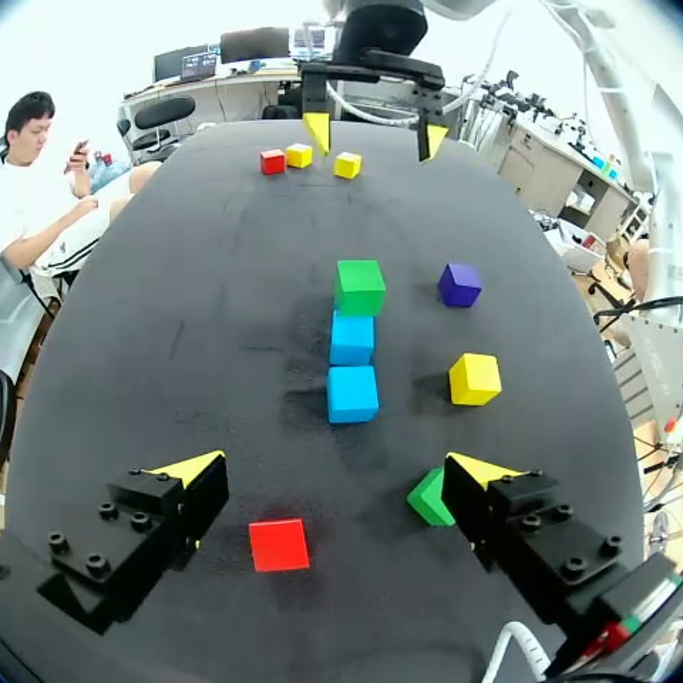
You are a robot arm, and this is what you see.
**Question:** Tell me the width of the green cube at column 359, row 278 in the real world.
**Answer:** 3.3 centimeters

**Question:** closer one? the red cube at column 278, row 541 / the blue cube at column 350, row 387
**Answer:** The red cube

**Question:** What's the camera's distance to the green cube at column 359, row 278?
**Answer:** 20.5 centimeters

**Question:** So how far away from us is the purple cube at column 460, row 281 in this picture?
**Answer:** 25.6 centimeters

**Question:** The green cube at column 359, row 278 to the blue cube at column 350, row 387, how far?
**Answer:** 7.6 centimeters

